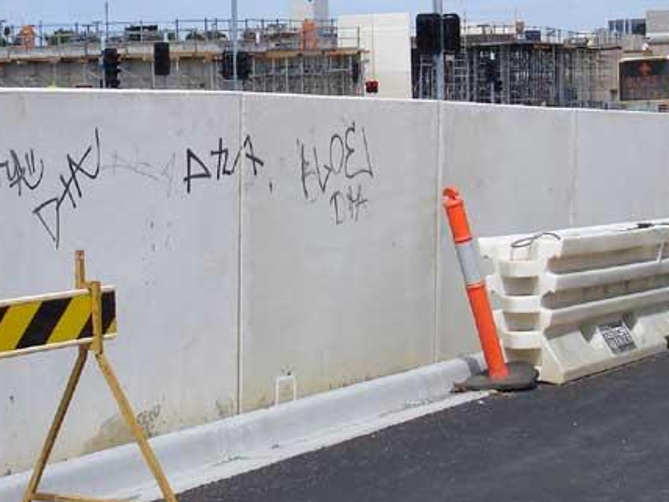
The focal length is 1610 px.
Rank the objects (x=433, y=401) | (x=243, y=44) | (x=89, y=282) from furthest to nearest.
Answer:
1. (x=243, y=44)
2. (x=433, y=401)
3. (x=89, y=282)

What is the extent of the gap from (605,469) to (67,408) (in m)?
2.82

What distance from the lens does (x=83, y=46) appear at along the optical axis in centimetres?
6838

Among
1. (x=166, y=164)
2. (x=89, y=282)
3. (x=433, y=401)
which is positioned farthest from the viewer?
(x=433, y=401)

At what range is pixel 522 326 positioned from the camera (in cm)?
1117

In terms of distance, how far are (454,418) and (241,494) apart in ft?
7.48

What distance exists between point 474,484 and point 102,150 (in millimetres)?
2584

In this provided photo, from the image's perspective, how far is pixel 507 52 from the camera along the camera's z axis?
230 ft

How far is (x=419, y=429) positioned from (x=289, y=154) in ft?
6.06

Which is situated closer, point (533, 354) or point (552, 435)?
point (552, 435)

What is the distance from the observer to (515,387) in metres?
10.8

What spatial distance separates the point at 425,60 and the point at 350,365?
51079 mm

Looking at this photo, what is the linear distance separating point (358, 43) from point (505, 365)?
5500 centimetres

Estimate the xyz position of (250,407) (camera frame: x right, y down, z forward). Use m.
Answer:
(-0.49, 0.92, 9.60)

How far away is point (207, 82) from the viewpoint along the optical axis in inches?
2620

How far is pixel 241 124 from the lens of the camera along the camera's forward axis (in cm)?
945

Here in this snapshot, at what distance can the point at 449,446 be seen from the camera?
30.1 ft

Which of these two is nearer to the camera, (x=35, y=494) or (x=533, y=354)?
(x=35, y=494)

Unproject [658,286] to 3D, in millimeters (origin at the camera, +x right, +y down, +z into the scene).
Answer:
(2555, 284, 12639)

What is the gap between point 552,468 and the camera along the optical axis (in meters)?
8.58

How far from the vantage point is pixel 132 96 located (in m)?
8.76

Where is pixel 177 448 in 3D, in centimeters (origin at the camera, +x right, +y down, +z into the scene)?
(-82, 103, 853)

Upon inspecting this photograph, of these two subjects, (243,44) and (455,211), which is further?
(243,44)
